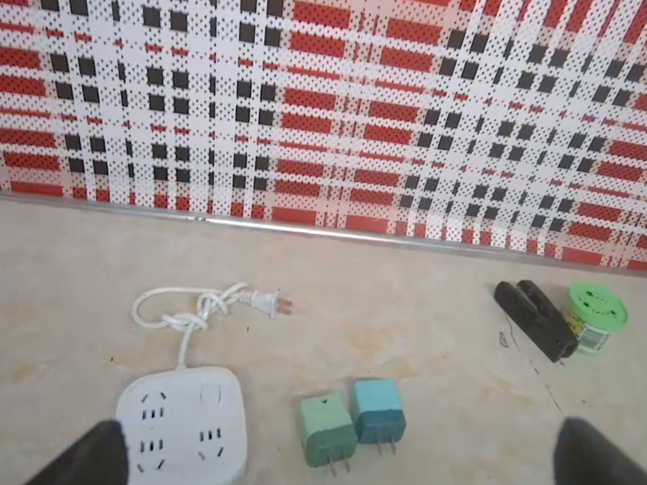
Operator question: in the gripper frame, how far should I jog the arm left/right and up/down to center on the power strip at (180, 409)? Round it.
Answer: It's 0.13 m left and 0.21 m down.
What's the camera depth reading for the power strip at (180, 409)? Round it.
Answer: Somewhere near 0.35 m.
